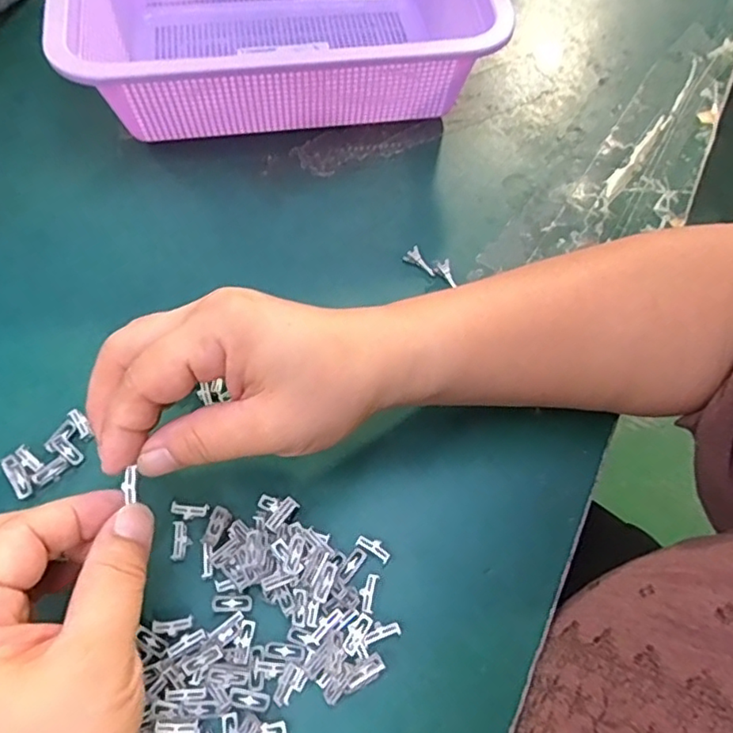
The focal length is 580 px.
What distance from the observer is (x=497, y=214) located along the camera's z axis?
14.39 inches

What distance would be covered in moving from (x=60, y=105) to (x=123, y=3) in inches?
3.46

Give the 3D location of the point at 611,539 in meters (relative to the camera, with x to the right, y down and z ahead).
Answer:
(0.225, 0.159, 0.537)

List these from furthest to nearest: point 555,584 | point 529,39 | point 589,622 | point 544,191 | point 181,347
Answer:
point 529,39 → point 544,191 → point 555,584 → point 589,622 → point 181,347

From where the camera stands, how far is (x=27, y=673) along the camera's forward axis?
16.9 cm

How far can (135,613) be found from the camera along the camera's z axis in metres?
0.197

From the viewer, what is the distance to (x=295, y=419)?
0.212 meters

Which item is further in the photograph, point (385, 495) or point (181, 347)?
point (385, 495)

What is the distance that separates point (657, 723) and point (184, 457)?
0.186m

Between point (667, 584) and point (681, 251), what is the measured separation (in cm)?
14.5

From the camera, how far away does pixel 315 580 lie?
0.819 feet

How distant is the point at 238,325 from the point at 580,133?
31.2cm

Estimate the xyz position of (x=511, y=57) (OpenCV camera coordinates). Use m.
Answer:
(0.110, -0.233, 0.441)

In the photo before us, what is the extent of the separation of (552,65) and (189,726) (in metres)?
0.467

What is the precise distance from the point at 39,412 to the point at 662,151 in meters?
0.415

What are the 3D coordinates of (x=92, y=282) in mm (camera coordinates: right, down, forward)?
(-154, -47, 329)

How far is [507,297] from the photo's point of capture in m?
0.251

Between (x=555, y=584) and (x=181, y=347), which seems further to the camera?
(x=555, y=584)

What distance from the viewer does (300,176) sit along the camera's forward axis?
0.375m

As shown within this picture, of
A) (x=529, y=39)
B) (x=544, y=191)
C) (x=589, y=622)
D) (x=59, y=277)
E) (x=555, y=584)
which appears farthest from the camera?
(x=529, y=39)

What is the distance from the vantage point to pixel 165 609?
25.3cm

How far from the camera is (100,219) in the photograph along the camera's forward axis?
0.349 metres

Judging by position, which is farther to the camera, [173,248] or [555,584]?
[173,248]
